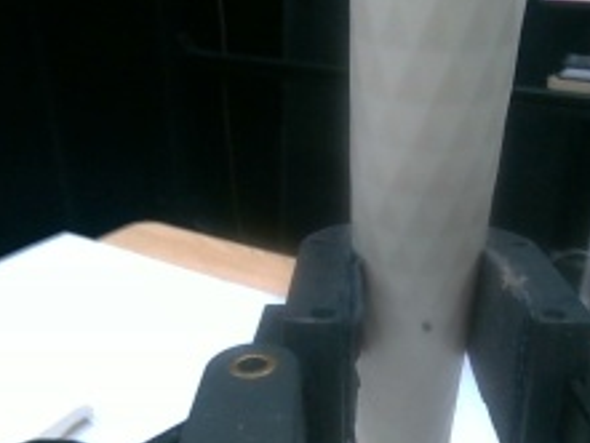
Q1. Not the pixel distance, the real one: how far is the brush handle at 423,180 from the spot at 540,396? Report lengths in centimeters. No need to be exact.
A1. approximately 3 cm

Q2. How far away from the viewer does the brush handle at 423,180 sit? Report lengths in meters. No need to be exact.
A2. approximately 0.08 m

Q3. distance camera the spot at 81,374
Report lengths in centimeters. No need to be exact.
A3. approximately 39 cm

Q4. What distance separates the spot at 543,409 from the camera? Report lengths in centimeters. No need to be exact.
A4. approximately 8 cm

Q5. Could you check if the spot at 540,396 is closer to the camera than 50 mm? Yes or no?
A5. no

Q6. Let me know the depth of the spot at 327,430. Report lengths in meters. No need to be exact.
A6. approximately 0.08 m

